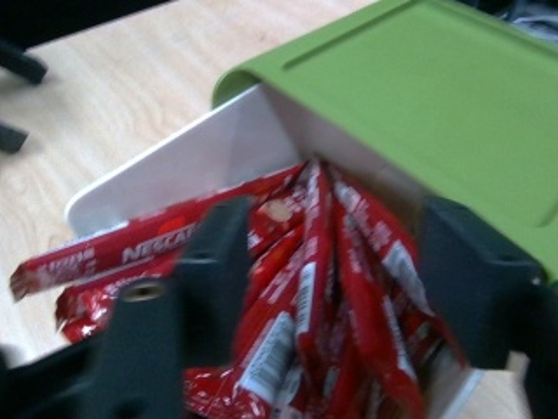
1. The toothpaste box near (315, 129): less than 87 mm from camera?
not in the image
